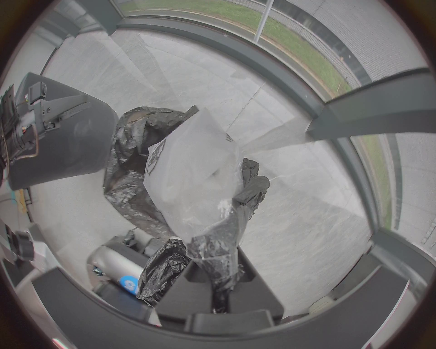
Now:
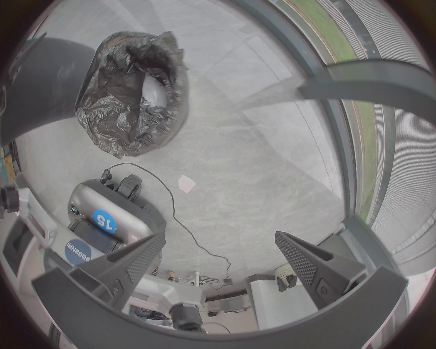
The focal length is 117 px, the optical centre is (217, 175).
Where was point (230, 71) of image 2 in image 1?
[247, 129]
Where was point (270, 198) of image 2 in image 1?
[298, 241]
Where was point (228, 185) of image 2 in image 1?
[256, 237]
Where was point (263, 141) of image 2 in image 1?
[285, 190]
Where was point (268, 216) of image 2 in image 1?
[299, 258]
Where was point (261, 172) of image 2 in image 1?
[287, 219]
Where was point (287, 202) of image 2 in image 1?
[315, 240]
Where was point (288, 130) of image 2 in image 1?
[305, 174]
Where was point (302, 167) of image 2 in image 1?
[323, 203]
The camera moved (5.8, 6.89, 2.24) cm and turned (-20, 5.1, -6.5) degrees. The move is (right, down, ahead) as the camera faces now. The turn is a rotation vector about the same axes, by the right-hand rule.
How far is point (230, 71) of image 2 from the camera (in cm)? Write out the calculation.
In image 1: (247, 129)
Lens distortion: too large to triangulate
Depth by eye ≈ 32.2 cm
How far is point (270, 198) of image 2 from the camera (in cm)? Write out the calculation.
In image 1: (298, 241)
Lens distortion: too large to triangulate
Depth by eye ≈ 59.7 cm
